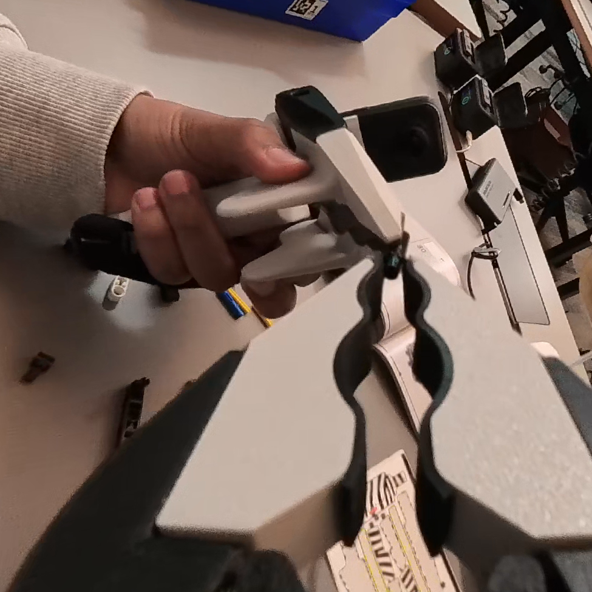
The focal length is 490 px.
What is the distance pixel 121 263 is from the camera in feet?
0.84

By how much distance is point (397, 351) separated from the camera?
0.41 meters

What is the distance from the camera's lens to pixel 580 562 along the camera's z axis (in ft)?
0.18

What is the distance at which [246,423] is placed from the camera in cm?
8.2

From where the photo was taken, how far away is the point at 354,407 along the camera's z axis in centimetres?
36.6

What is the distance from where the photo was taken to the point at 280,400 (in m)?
0.09

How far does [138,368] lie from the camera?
30.8 centimetres

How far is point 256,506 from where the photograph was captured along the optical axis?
6.9 centimetres
